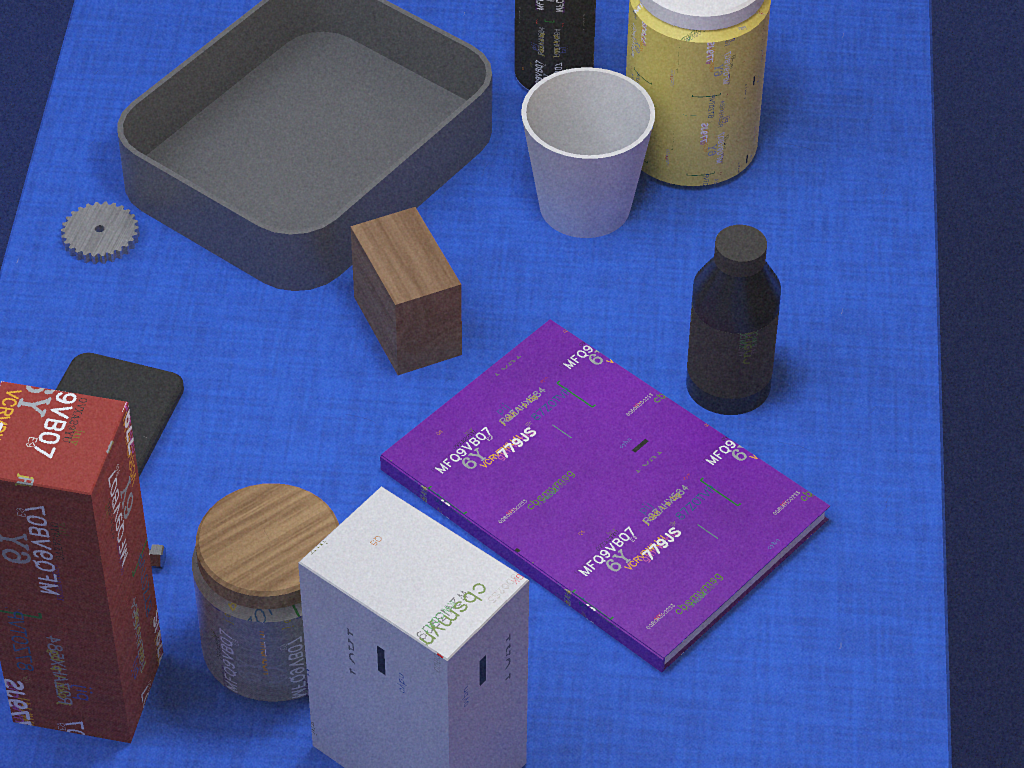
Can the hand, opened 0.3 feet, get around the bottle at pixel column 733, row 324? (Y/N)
Y.
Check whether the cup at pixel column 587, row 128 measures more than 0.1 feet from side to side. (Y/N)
Y.
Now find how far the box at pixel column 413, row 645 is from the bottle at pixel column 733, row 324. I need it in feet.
Approximately 1.1 feet.
